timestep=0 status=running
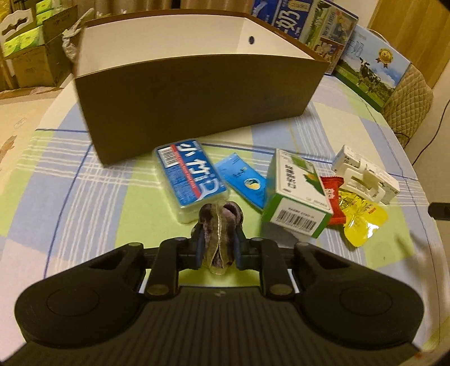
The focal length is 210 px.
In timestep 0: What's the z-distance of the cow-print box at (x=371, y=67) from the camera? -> 16.6 inches.
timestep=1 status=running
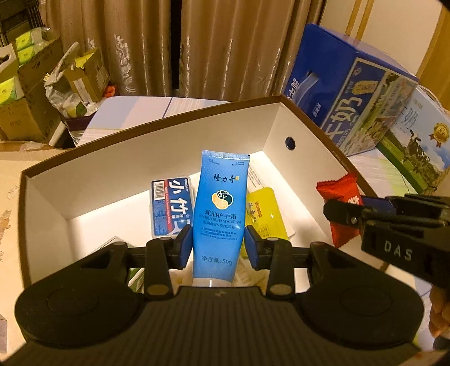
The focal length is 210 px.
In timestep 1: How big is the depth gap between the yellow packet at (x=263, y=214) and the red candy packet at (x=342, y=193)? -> 2.9 inches.
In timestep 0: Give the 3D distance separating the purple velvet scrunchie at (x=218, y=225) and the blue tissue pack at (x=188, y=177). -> 3.0 inches.
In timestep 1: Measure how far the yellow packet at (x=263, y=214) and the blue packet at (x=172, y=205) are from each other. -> 4.2 inches.
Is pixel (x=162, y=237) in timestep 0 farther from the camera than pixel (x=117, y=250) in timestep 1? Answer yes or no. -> Yes.
